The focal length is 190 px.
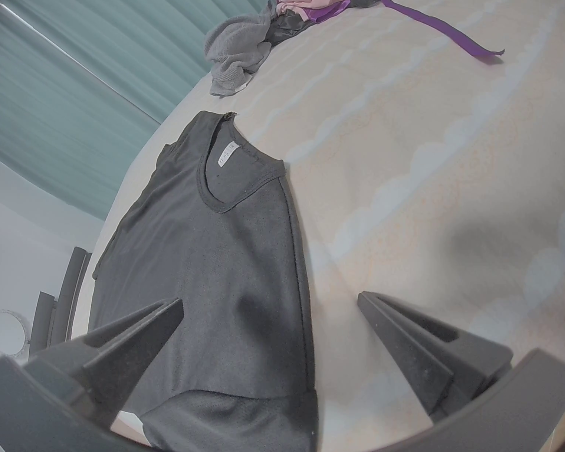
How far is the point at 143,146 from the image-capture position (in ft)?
4.75

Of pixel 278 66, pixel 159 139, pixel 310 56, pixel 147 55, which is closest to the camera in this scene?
pixel 310 56

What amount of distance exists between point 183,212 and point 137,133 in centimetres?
183.7

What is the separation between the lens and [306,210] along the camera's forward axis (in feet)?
0.40

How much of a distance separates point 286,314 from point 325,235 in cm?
4.7

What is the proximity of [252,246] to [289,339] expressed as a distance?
0.07 metres

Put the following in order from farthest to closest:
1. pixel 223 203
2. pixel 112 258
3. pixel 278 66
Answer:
pixel 112 258 > pixel 278 66 > pixel 223 203

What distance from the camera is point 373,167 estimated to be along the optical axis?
0.10m

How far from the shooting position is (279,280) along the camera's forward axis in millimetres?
109

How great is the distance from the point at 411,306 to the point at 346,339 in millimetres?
32

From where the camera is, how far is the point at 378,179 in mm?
100

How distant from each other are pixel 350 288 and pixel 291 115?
161 millimetres

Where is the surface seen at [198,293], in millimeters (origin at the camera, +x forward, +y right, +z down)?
(139, -64, 54)

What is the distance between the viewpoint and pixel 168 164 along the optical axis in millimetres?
287

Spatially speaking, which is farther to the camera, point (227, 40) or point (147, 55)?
point (147, 55)

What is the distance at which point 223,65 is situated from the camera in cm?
26.1

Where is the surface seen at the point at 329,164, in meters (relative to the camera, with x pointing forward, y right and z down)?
(0.123, 0.032, -0.040)

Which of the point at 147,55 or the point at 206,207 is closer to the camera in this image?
the point at 206,207

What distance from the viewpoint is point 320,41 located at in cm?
21.2

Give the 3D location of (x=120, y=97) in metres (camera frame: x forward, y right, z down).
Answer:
(1.032, -1.327, -1.032)

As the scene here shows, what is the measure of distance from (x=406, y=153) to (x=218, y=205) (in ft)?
0.51

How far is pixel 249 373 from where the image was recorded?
0.09 metres

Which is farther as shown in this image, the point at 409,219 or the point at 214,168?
the point at 214,168
